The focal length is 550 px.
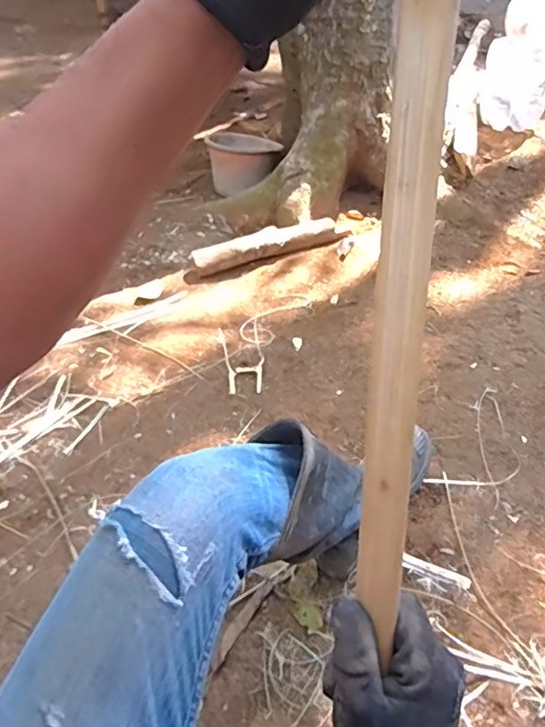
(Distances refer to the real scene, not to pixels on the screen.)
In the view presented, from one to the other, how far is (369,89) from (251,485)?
1.556m

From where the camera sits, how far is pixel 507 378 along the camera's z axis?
1.052 meters

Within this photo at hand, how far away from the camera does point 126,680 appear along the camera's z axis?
1.407 ft

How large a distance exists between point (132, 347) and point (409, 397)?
3.676 feet

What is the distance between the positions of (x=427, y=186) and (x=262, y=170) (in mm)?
1787

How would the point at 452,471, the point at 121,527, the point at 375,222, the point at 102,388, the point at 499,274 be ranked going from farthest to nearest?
the point at 375,222 > the point at 499,274 > the point at 102,388 > the point at 452,471 > the point at 121,527

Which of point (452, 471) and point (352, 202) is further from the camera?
point (352, 202)

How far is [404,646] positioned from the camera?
1.060ft

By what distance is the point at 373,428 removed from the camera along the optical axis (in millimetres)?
286

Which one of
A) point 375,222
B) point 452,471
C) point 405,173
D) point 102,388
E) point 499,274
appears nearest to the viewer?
point 405,173

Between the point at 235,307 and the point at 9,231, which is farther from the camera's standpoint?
the point at 235,307

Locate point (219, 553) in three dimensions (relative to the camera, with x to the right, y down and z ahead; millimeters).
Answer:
(-38, 149, 471)

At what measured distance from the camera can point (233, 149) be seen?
1.918 meters

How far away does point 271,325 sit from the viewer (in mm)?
1328

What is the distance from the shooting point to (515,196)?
1622mm

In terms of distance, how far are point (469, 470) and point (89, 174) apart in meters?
0.816

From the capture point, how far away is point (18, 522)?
986 millimetres

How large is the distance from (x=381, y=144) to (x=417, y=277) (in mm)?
1669

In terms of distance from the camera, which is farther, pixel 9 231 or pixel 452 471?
pixel 452 471

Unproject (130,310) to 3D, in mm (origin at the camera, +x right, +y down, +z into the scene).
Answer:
(-346, -146, 1445)

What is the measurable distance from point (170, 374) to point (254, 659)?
60.8 cm

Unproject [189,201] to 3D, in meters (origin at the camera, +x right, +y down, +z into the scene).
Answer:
(-0.274, -0.573, 1.908)

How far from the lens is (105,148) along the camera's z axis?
24.5 centimetres
